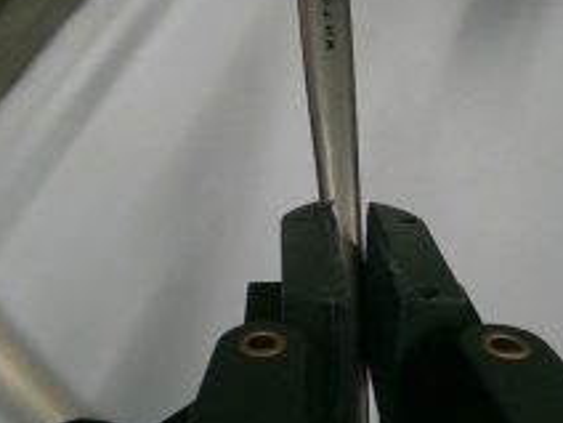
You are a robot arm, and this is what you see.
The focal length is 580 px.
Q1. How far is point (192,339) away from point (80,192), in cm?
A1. 6cm

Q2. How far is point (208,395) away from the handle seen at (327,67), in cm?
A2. 7cm

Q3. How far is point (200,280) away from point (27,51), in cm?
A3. 11cm

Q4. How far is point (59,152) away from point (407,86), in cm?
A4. 13cm

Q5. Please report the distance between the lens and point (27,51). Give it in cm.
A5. 21cm

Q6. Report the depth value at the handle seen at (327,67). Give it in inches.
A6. 5in

